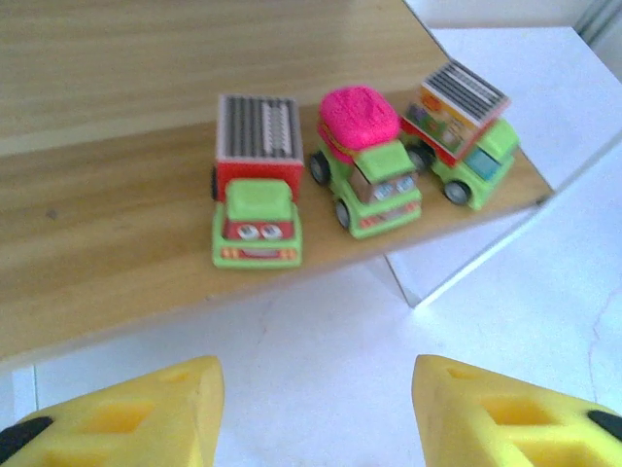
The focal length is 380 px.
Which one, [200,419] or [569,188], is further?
[569,188]

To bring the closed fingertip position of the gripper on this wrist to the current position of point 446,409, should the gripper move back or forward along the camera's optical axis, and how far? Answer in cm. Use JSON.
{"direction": "back", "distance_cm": 2.2}

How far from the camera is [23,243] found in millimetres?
128

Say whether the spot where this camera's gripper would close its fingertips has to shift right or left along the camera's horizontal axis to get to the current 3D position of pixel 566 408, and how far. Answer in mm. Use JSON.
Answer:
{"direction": "right", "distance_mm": 42}

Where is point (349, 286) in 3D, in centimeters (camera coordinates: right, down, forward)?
(3.1, 4.4, 31.5)

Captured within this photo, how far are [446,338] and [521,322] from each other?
7.3cm

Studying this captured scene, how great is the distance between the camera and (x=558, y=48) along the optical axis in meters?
0.546

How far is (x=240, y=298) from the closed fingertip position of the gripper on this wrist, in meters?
0.051

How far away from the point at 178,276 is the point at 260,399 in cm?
16.7

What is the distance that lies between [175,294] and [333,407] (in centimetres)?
18.5

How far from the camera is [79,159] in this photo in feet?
0.483

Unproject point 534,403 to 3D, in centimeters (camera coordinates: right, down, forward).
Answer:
(4.0, 3.1, 6.8)

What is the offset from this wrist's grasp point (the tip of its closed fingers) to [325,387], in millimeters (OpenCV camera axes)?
(8, 76, 181)

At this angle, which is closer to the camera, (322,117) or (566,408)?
(566,408)

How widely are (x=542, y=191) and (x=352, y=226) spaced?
10.2cm

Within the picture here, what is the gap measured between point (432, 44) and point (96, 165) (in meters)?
0.191

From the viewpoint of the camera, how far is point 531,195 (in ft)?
0.574

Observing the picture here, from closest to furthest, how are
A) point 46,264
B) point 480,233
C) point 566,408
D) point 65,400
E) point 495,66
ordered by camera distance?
point 566,408 → point 46,264 → point 65,400 → point 480,233 → point 495,66

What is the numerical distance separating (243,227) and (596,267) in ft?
1.273

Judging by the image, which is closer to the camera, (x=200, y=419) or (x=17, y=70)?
(x=200, y=419)

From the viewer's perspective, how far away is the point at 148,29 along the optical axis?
0.190m

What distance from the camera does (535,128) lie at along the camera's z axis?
45.2 cm

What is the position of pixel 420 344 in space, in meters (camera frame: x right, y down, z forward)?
(0.086, 0.088, 0.301)

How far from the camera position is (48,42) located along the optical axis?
17.5 centimetres

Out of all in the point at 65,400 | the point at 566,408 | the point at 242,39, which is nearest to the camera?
the point at 566,408

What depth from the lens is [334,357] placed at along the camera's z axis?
0.286m

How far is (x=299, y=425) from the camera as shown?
0.259 m
